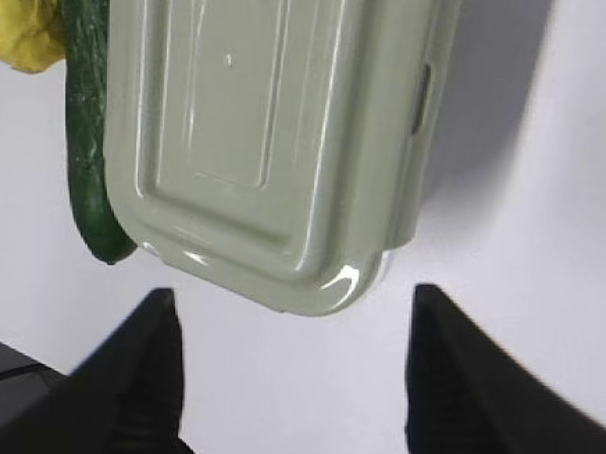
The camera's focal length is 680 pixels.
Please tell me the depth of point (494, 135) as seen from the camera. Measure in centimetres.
The depth is 21.3 centimetres.
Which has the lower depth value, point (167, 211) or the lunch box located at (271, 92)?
I'd say the lunch box located at (271, 92).
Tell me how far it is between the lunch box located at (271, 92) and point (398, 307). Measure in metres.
I get 0.103 metres.
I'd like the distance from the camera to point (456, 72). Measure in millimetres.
Its depth is about 214 millimetres.
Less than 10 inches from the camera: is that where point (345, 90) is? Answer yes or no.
yes
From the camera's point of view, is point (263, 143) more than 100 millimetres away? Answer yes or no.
yes
